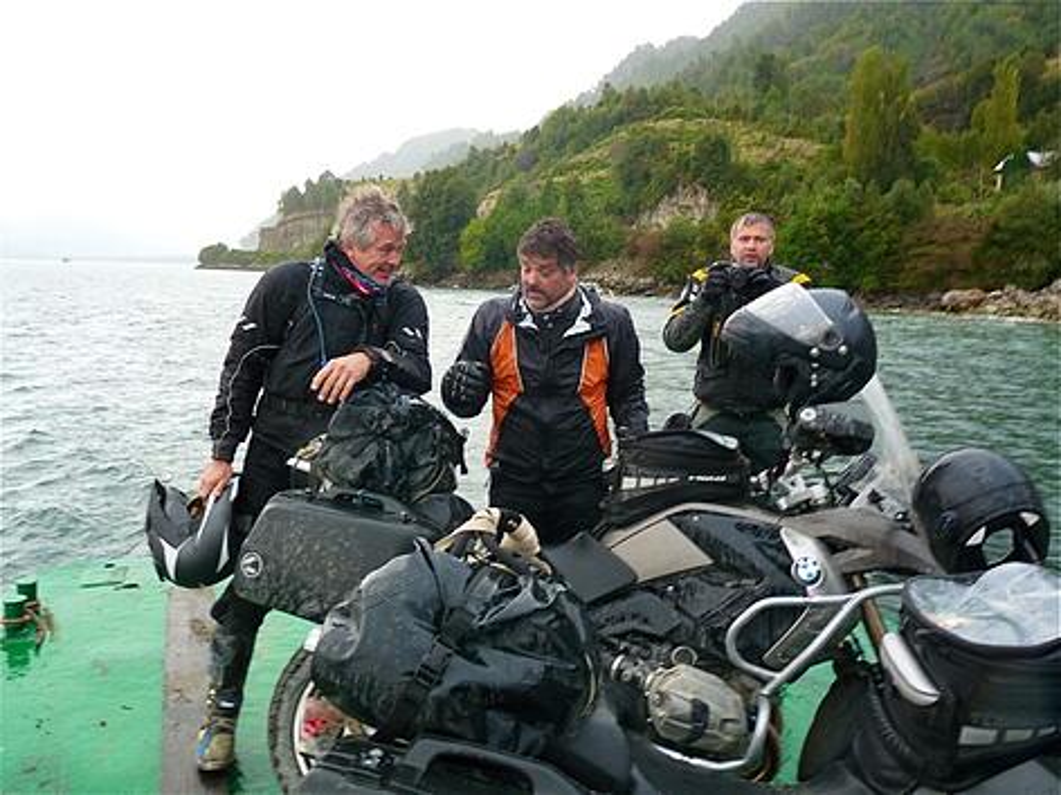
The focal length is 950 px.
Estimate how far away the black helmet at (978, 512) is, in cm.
213.7
